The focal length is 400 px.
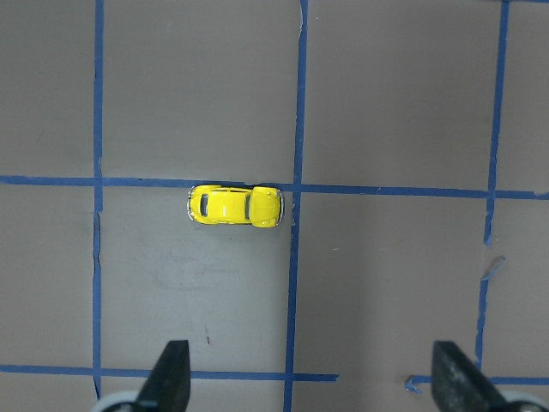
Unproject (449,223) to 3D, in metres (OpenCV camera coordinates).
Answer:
(0.215, 0.020, 0.495)

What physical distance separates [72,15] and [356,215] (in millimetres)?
416

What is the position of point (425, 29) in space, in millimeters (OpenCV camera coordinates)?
(179, -215, 479)

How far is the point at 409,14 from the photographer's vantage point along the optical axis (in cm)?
47.7

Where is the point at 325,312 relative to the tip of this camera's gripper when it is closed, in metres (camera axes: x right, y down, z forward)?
(0.049, 0.074, 0.340)

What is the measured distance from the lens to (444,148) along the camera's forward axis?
1.604 ft

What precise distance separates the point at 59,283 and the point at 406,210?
437 millimetres

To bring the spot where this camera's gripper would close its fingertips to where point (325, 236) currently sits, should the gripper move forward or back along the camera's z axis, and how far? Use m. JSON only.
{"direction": "forward", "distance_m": 0.334}

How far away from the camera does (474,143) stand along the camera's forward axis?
489 millimetres

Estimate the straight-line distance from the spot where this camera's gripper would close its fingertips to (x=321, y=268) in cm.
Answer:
33.9

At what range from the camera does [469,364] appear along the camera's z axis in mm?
125

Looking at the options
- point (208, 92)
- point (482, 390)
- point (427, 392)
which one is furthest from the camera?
point (427, 392)

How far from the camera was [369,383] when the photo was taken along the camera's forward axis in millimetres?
507

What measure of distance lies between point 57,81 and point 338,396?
52.0 cm

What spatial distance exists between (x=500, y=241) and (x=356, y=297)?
0.635 feet

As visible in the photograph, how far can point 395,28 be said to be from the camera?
1.568ft

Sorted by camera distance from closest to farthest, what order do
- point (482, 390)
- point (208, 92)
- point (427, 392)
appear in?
point (482, 390), point (208, 92), point (427, 392)

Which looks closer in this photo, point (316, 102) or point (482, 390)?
point (482, 390)

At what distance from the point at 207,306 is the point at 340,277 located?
17.1cm

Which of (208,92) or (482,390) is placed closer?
(482,390)

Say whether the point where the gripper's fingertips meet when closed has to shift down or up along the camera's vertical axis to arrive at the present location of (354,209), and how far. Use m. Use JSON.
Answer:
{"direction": "up", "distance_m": 0.055}

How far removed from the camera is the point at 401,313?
502 millimetres

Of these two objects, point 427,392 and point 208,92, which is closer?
point 208,92

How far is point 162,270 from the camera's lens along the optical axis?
49.2 centimetres

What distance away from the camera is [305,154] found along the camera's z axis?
0.487 meters

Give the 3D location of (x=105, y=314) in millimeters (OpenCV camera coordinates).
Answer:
(-213, 133, 494)

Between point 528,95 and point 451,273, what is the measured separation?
0.780ft
